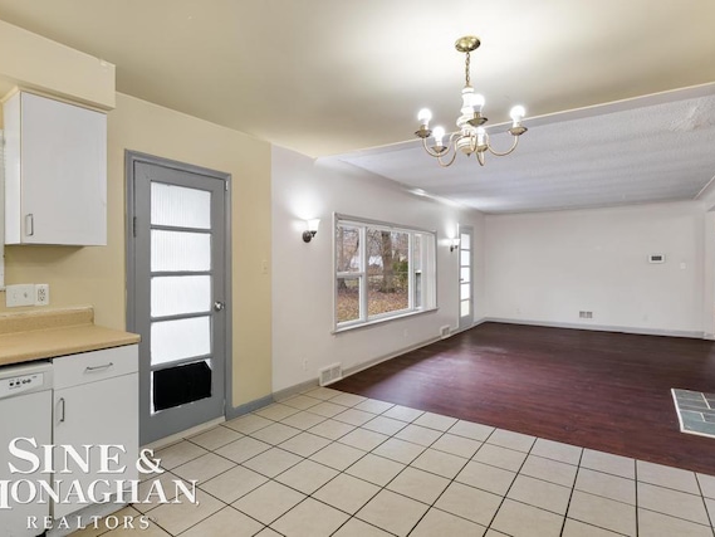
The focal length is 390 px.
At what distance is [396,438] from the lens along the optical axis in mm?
3001

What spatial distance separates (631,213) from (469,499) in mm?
7151

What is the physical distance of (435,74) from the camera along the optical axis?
2287 millimetres

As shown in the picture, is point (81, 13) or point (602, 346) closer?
point (81, 13)

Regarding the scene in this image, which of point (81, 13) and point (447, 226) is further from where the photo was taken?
point (447, 226)

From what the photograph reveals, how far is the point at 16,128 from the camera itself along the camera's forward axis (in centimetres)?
204

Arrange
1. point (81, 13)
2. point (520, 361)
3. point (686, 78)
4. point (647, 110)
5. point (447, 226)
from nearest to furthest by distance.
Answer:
point (81, 13) → point (686, 78) → point (647, 110) → point (520, 361) → point (447, 226)

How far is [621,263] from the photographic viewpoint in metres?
7.33

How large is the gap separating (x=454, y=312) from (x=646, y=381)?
10.6ft

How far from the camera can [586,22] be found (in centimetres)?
176

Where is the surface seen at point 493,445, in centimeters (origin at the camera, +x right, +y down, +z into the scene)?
(99, 129, 285)

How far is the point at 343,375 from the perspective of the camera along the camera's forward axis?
460cm

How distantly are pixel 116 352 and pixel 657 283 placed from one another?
27.4 feet

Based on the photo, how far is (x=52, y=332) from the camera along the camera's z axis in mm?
2264

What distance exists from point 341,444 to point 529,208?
21.1 feet

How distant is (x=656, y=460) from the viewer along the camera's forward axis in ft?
8.54

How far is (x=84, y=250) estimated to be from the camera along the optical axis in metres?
2.49

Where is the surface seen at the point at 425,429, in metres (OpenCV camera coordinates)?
(0.55, 1.30, 3.16)

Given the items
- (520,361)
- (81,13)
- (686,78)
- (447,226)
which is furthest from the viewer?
(447,226)

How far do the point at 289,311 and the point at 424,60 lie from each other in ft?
8.46

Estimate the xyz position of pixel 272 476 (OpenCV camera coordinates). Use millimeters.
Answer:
(-530, 1293, 2471)

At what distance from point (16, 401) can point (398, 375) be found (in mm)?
3568
